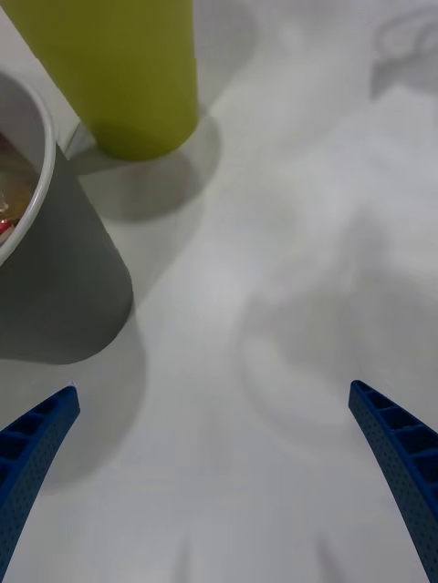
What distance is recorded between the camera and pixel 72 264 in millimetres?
265

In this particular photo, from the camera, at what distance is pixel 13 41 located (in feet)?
1.990

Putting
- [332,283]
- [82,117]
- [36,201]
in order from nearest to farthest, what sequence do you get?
[36,201] < [332,283] < [82,117]

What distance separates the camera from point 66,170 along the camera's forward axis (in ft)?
0.784

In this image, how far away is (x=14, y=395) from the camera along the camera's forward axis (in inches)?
15.60

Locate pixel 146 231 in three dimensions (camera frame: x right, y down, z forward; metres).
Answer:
(-0.090, -0.078, 0.452)

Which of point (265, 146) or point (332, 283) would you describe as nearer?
point (332, 283)

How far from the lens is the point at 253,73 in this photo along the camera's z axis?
526 mm

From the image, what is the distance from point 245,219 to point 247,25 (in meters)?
0.356

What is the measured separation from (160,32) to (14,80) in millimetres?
171

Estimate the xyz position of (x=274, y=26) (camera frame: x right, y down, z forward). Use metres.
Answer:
(0.088, -0.418, 0.555)

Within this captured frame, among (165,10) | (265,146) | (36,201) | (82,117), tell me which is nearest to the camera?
(36,201)

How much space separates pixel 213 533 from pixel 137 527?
74mm

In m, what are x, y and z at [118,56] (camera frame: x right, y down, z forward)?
(-0.095, -0.227, 0.338)

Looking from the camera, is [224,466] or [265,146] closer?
[224,466]

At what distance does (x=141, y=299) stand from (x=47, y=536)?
254 mm

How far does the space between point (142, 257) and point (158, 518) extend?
0.922ft

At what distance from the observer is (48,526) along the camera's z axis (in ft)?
1.143

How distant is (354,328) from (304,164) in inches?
8.75

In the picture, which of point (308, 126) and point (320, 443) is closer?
point (320, 443)

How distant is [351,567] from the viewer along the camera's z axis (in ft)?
1.025

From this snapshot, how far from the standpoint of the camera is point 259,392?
14.63 inches

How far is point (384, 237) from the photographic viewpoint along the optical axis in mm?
417
